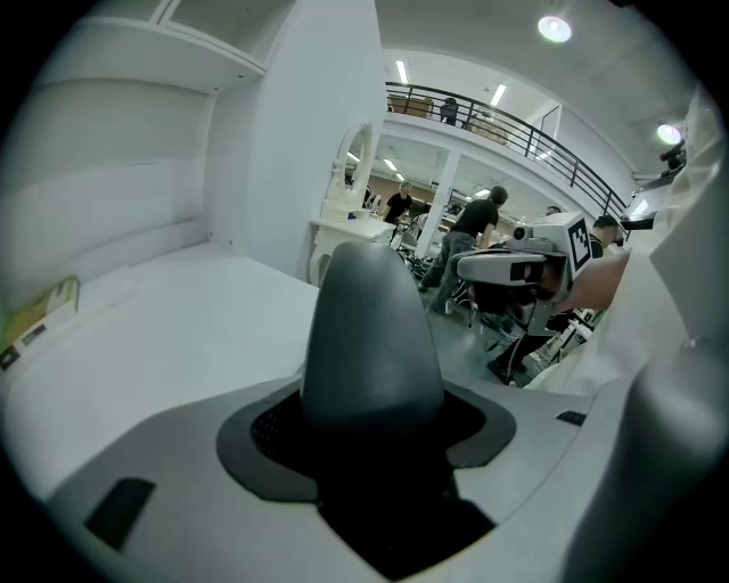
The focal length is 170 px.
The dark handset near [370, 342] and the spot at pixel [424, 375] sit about 29mm from each other.
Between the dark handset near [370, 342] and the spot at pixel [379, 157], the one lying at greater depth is the spot at pixel [379, 157].
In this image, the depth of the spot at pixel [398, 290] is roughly 93mm.
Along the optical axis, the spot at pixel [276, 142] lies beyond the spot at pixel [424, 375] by 478mm.
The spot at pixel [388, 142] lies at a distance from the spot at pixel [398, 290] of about 4448mm.
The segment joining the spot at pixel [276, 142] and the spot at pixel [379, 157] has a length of 4225mm.
